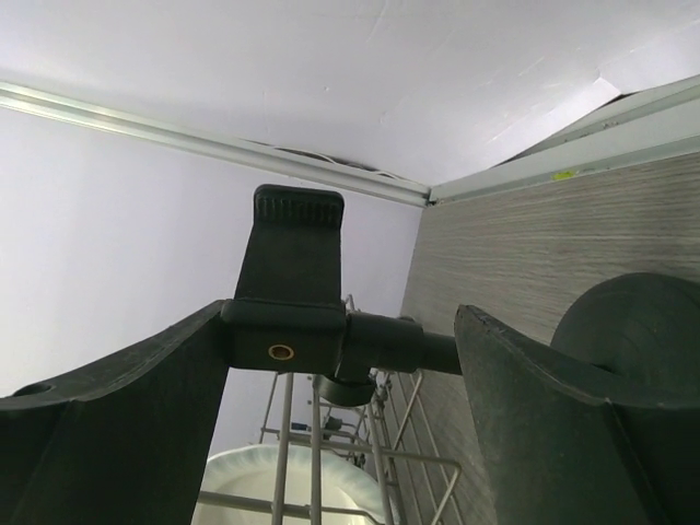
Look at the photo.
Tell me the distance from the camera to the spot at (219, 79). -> Depth: 402 millimetres.
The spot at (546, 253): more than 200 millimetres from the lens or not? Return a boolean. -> True
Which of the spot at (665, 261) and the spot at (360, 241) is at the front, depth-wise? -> the spot at (665, 261)
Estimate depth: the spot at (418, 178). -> I'd estimate 625 millimetres.
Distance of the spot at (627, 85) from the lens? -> Maybe 260 millimetres.
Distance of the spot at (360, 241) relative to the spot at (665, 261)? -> Straight line: 485 millimetres.
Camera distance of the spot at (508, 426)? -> Roughly 99 millimetres.
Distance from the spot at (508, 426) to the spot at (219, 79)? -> My estimate is 403 millimetres.
